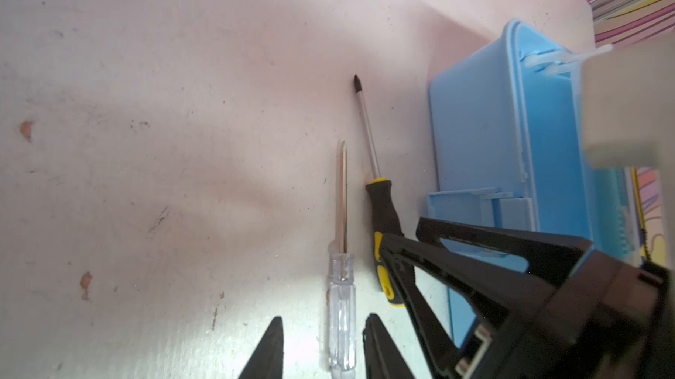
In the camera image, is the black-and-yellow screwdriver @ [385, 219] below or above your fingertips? above
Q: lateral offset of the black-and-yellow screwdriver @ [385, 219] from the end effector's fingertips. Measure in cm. 4.6 centimetres to the right
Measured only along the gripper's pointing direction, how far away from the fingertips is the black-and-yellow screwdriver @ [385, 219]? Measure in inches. 3.3 inches
